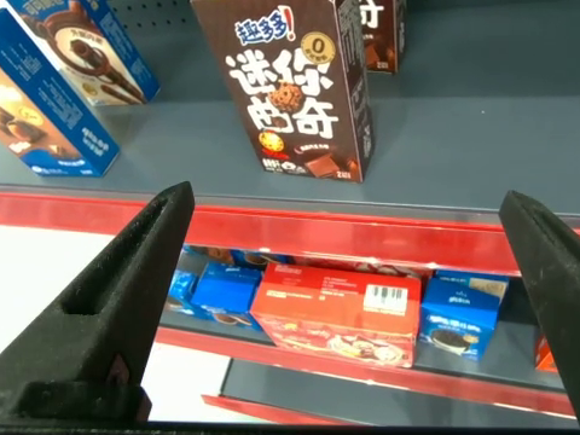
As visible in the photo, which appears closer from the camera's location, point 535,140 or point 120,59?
point 535,140

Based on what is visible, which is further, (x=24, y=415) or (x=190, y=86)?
(x=190, y=86)

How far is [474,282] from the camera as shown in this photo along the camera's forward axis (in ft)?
1.769

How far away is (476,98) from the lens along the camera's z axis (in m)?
0.342

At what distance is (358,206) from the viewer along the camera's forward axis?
30.1 cm

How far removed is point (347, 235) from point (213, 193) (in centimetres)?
12.4

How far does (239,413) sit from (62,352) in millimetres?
1191

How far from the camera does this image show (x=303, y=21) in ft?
0.732

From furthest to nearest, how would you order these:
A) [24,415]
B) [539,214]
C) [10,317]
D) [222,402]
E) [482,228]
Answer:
[10,317] > [222,402] > [482,228] > [539,214] > [24,415]

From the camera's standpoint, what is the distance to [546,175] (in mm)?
276

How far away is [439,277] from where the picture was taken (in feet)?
1.819

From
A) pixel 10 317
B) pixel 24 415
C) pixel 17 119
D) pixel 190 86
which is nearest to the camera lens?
pixel 24 415

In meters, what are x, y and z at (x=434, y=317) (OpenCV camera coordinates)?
(0.205, 0.141, 0.543)

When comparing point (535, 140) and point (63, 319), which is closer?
point (63, 319)

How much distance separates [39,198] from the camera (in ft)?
1.365

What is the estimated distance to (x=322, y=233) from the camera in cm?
31.7

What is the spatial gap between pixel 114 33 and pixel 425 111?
32.7 cm

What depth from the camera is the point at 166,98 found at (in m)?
0.465

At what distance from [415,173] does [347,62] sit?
111 mm

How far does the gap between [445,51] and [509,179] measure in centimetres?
17.9

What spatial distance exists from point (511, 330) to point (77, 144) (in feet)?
2.141

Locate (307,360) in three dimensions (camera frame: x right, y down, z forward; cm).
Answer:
(3.2, 25.0, 68.4)

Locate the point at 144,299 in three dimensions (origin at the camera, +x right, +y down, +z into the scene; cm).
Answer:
(-3.4, 1.9, 9.5)
